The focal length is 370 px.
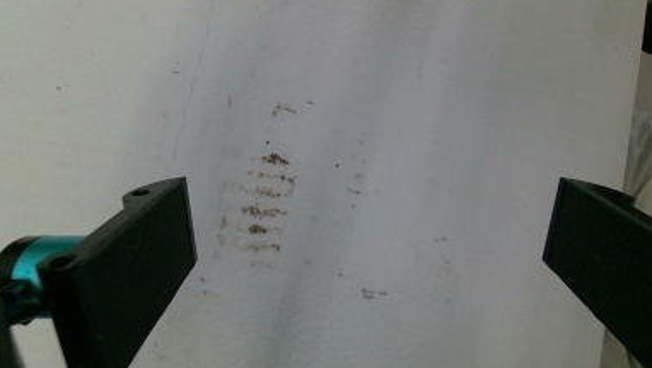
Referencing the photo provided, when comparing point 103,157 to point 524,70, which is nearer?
point 103,157

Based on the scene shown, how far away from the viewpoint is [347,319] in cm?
23.2

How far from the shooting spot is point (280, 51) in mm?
245

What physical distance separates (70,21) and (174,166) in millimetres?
115

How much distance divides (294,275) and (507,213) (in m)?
0.15

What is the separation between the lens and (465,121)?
24.8 centimetres

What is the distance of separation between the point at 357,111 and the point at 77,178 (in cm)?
17.9

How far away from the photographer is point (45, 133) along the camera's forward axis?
0.23m

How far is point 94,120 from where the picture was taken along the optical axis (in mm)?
234

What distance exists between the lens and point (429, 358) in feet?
0.77

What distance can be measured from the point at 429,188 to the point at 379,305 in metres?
0.08

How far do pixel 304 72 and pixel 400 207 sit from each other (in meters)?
0.11

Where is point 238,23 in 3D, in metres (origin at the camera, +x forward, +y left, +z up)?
(0.245, 0.058, 0.106)

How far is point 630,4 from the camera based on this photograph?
0.865 ft

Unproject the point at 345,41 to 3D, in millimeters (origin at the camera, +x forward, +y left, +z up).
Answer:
(248, -13, 96)

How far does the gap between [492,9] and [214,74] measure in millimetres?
197

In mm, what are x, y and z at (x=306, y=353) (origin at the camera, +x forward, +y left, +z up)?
(229, 12, -105)

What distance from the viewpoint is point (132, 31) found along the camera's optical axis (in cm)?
24.0

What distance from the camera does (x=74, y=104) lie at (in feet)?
0.77
